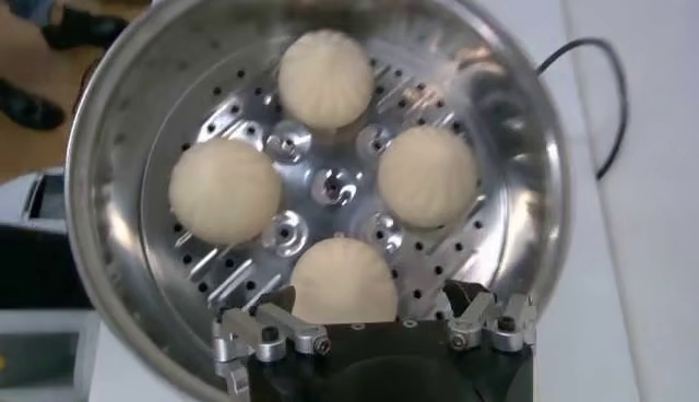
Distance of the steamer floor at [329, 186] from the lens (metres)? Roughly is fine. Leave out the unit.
0.28
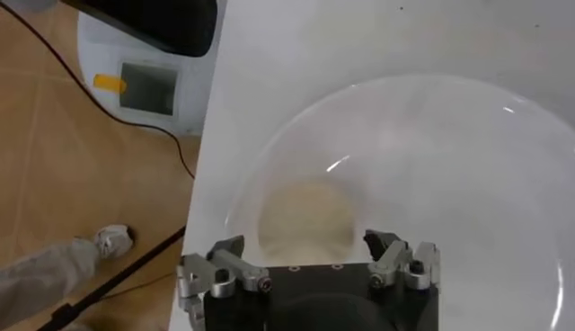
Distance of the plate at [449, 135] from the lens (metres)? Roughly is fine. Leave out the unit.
0.24
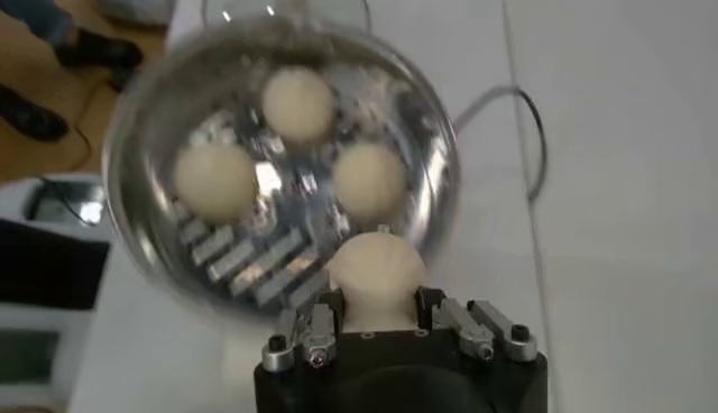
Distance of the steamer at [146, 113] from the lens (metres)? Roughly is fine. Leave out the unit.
0.33
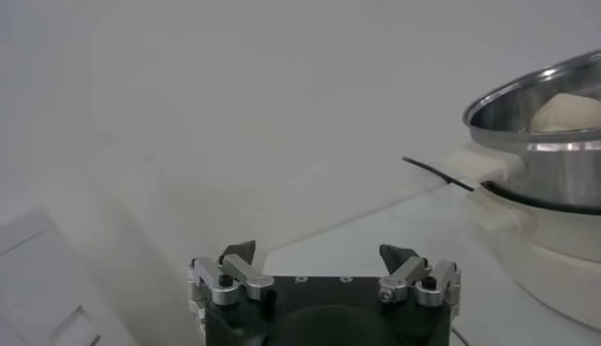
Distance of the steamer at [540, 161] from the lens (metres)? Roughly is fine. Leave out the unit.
0.27
